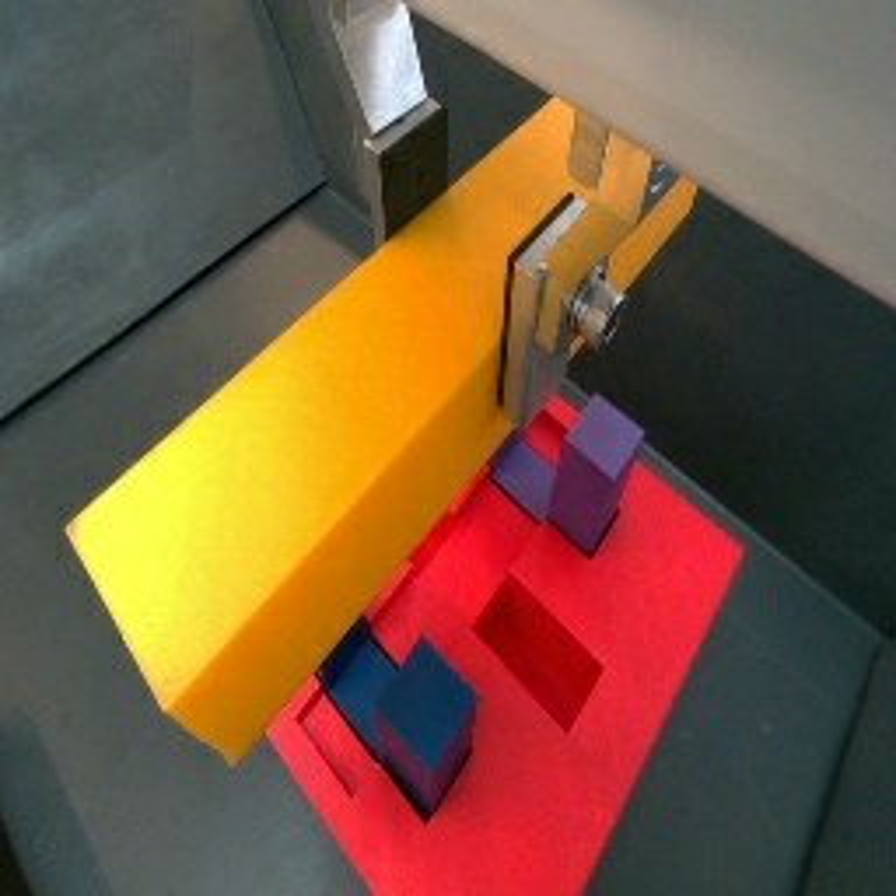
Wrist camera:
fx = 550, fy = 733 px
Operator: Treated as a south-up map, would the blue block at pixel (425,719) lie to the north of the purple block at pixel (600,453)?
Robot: yes
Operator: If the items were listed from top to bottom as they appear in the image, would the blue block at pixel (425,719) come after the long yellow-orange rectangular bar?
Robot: yes
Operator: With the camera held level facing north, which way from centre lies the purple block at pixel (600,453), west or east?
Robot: east
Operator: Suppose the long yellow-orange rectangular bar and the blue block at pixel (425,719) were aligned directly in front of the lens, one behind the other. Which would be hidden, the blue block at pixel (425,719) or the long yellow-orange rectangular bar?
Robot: the blue block
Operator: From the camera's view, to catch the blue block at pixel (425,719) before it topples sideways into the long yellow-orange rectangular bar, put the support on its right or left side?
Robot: left
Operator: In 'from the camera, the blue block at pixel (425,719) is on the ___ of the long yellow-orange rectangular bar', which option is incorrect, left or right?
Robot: left
